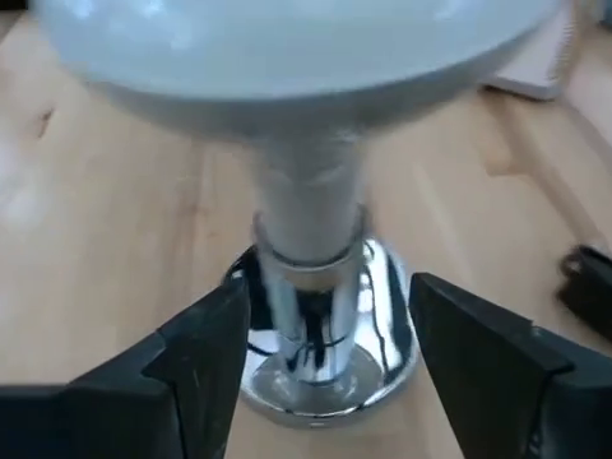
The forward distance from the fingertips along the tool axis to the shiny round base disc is 4.1 centimeters.
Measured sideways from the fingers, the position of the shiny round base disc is 0.8 centimeters to the left.
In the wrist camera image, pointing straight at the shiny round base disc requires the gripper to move down.
